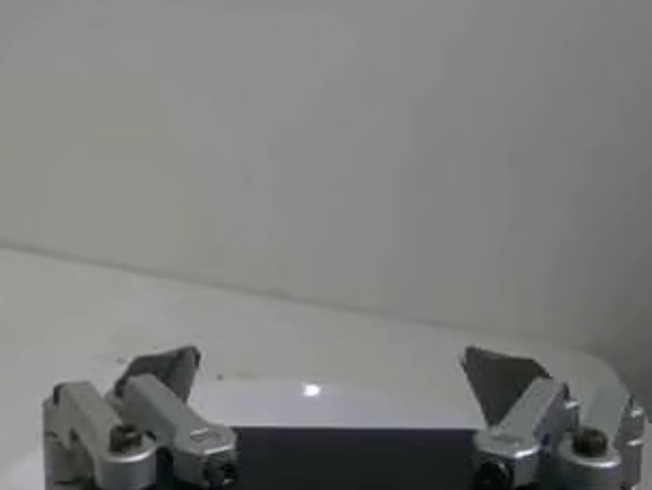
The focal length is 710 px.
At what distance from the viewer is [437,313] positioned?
60.3cm

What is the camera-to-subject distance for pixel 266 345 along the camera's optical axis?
1.718 feet

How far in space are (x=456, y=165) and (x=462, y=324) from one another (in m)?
0.136

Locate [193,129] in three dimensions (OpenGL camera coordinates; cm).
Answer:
(-10.8, 9.4, -56.9)

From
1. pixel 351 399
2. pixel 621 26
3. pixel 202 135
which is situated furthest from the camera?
pixel 202 135

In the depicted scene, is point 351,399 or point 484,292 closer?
point 351,399

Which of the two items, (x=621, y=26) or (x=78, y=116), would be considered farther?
(x=78, y=116)

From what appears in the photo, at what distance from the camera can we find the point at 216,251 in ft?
1.966

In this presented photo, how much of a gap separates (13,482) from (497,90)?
41.6 centimetres

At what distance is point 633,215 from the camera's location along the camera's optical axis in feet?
1.841

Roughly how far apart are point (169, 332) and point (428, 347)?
20.1 centimetres

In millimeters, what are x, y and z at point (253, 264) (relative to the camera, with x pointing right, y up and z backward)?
(-62, -16, -600)

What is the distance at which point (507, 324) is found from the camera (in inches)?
23.60

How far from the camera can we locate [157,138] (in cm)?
57.3

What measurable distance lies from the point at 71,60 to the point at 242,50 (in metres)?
0.142

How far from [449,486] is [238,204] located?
1.487 ft

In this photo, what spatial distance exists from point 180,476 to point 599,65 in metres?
0.482

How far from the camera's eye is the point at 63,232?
60.5 centimetres

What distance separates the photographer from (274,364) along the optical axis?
50.2 centimetres

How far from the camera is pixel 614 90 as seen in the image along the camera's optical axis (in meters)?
0.533

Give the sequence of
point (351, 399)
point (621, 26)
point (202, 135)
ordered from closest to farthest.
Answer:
point (351, 399), point (621, 26), point (202, 135)

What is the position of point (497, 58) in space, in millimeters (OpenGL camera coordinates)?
(129, 141, -533)
